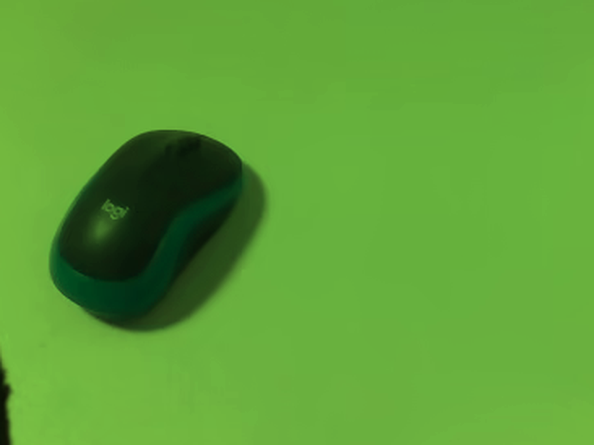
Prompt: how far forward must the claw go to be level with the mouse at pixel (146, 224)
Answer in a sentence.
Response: I'd say 10.2in.

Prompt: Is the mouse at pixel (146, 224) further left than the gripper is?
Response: yes

